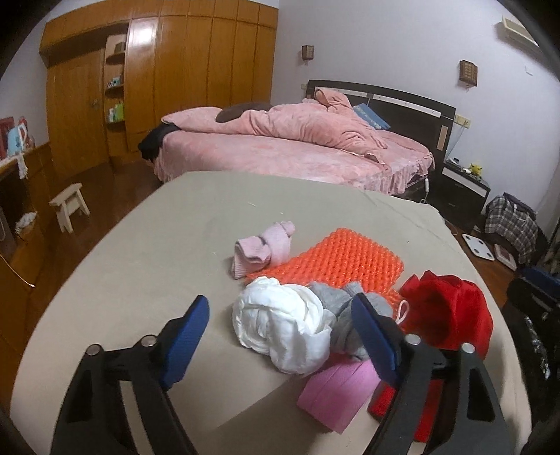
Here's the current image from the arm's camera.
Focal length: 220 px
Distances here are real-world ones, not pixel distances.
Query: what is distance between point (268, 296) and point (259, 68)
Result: approximately 12.1 feet
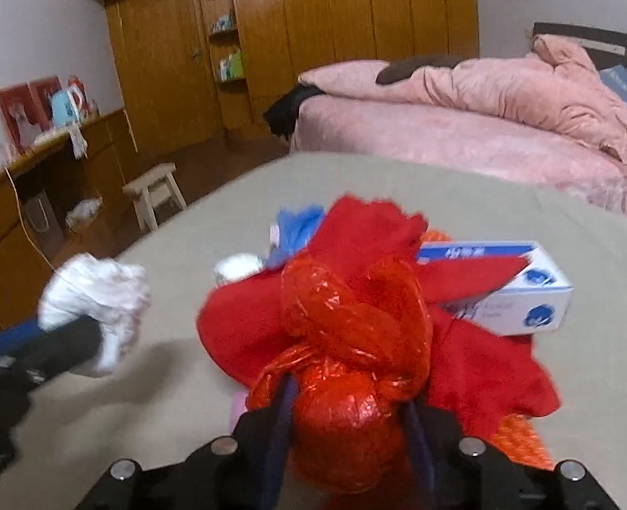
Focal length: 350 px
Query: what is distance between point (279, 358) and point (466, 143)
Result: approximately 2.4 feet
